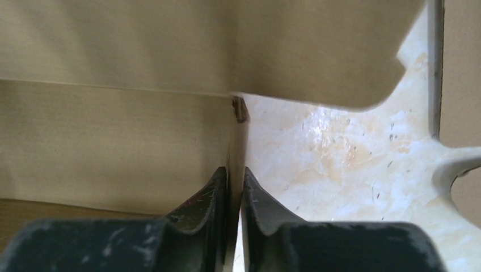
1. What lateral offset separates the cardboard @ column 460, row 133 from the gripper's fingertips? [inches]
right: 5.2 inches
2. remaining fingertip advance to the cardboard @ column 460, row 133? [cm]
1.2 centimeters
